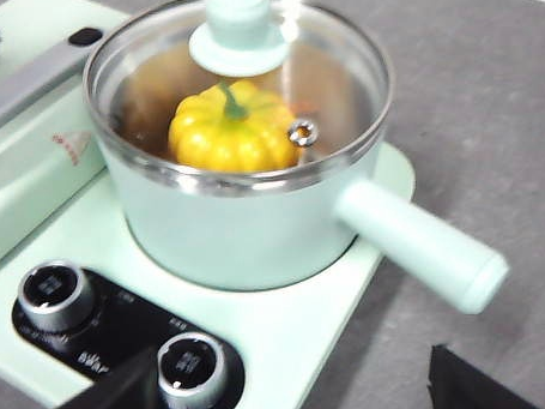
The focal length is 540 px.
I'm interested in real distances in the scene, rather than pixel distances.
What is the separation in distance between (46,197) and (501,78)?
427 millimetres

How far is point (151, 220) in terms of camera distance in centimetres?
28.0

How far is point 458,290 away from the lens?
0.769 ft

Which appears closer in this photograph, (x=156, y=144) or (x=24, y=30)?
(x=156, y=144)

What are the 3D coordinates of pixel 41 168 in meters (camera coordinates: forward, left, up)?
(0.323, 0.134, 0.021)

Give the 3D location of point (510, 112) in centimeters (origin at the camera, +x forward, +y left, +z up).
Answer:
(49.6, -21.9, 8.5)

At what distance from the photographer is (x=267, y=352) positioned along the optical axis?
276mm

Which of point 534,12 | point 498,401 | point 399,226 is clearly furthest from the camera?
point 534,12

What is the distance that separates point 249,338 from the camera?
28.2 centimetres

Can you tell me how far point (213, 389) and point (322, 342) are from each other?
64mm

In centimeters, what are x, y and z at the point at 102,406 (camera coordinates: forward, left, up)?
(9.3, 2.9, -3.5)

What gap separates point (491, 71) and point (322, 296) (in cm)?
35.6

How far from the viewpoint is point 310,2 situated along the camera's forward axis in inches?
12.77

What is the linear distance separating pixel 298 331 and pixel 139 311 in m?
0.087

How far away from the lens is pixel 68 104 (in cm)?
35.1

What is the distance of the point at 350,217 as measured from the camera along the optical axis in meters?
0.268

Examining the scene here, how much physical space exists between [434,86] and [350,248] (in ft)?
0.877

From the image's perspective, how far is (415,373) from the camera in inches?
12.88

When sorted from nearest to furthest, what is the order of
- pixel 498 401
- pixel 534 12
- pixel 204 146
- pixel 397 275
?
pixel 498 401 → pixel 204 146 → pixel 397 275 → pixel 534 12

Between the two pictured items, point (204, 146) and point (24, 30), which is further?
point (24, 30)

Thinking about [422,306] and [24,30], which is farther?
[24,30]

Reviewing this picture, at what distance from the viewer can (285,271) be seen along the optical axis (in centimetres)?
29.5

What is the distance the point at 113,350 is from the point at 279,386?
8.7cm
